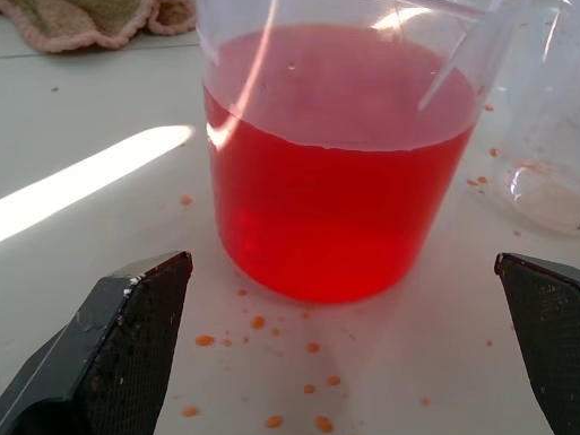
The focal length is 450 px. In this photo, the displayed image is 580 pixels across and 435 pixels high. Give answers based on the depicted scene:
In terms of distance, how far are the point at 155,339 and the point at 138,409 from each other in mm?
12

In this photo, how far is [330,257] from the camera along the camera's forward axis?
0.457 ft

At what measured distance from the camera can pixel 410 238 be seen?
149 mm

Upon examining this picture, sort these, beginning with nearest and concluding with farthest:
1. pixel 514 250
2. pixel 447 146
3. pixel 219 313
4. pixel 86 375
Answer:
pixel 86 375, pixel 447 146, pixel 219 313, pixel 514 250

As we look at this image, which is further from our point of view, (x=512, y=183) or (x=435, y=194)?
(x=512, y=183)

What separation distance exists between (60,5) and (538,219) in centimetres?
32.0

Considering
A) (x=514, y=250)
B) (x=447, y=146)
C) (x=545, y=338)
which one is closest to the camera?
(x=545, y=338)

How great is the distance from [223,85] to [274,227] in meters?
0.044

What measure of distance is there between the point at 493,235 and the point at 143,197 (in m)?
0.151

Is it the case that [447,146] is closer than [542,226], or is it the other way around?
[447,146]

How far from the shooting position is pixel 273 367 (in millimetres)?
137

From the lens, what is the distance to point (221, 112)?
127 mm

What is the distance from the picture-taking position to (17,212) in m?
0.179

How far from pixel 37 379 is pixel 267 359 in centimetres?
8.7

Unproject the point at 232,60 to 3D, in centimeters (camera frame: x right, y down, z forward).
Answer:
(-1.4, -3.9, 11.3)

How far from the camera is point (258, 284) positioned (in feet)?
0.529

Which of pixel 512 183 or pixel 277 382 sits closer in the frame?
pixel 277 382

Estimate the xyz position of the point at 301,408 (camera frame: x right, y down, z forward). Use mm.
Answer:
(3, 56, 128)

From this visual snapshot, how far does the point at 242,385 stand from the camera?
13.2cm

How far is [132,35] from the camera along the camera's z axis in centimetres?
30.1

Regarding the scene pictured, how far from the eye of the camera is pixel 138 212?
0.184 m

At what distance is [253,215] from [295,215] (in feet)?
0.051

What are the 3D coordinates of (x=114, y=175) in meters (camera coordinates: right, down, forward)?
(-0.078, -0.019, 0.201)
